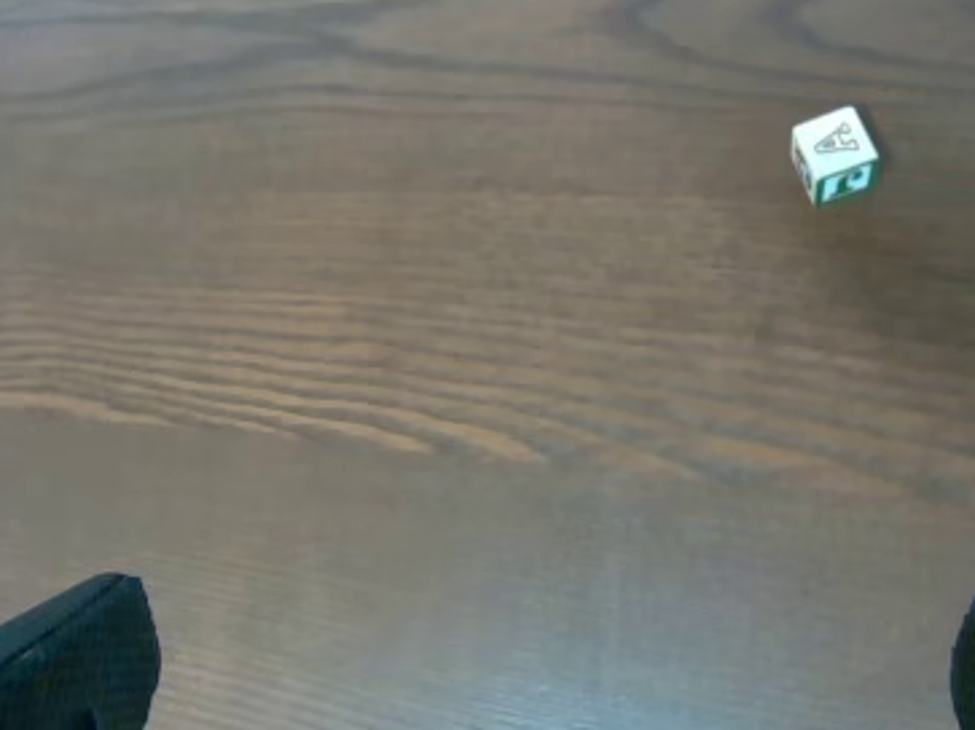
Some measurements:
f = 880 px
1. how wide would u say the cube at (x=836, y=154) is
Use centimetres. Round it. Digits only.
4
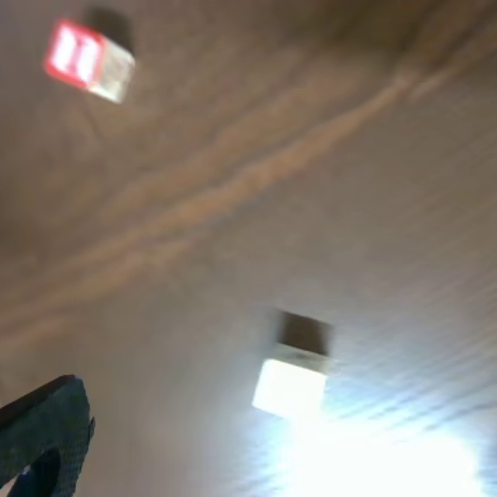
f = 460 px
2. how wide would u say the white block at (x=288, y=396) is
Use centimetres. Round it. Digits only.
3
